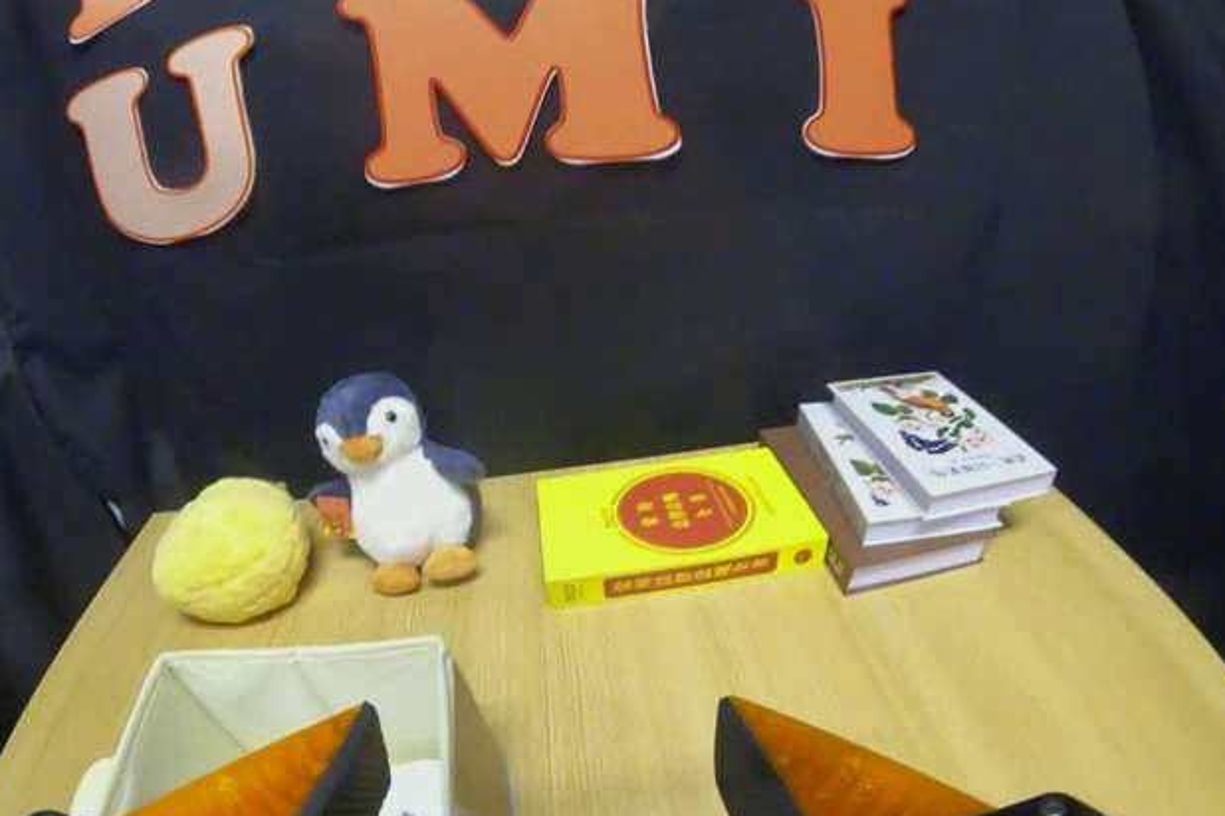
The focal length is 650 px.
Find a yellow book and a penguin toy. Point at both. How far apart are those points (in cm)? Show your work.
Yellow book: at (676, 525), depth ≈ 59.3 cm
Penguin toy: at (399, 484), depth ≈ 58.8 cm
Offset across the image ≈ 26.1 cm
Depth offset = 59.3 - 58.8 = 0.5 cm
Straight-line distance = √(offset across the image² + depth offset²) = √(26.1² + 0.5²) = 26.1 cm
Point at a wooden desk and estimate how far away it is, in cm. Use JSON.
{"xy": [1000, 686], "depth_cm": 39.2}
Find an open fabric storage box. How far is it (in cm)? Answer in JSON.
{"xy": [423, 702], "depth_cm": 34.1}
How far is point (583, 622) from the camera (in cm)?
54.8
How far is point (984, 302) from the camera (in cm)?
71.5
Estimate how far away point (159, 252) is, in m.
0.721
